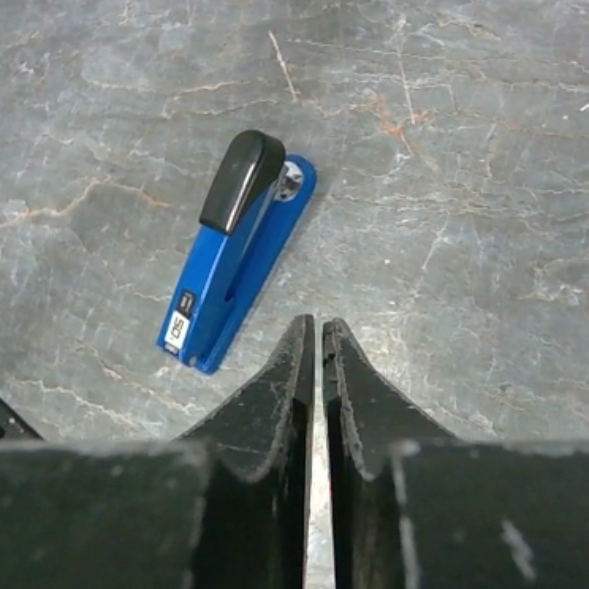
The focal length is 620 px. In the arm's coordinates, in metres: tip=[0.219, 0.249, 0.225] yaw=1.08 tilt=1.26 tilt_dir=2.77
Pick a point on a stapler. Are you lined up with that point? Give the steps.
Stapler: at (262, 186)
Going straight down, the gripper lands at: (455, 417)
Offset right in the image ≈ -0.094 m
Offset up in the image ≈ 0.133 m
Image right, in the arm's axes = (cos(yaw), sin(yaw)) = (cos(1.08), sin(1.08)) = (0.471, 0.882)
Image up, in the arm's axes = (-sin(yaw), cos(yaw)) = (-0.882, 0.471)
Move = offset right × image right + offset up × image up = -0.094 × (0.471, 0.882) + 0.133 × (-0.882, 0.471) = (-0.162, -0.020) m
Goal = tip + move = (0.219, 0.249) + (-0.162, -0.020) = (0.057, 0.229) m
Distance to move = √((-0.162)² + (-0.020)²) = 0.163 m
Lined up (within 0.02 m)? 0.163 ≥ 0.02, so no
